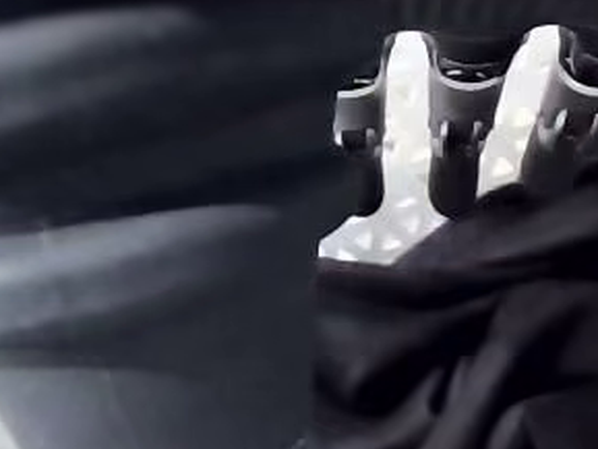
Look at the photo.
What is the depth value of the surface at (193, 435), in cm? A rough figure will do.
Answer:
Depth: 6 centimetres.
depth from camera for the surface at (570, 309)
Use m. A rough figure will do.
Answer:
0.15 metres.
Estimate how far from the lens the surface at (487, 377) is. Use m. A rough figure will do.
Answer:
It's about 0.15 metres away.
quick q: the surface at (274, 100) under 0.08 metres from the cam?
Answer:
Yes.
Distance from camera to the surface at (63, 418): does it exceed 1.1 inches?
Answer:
Yes.
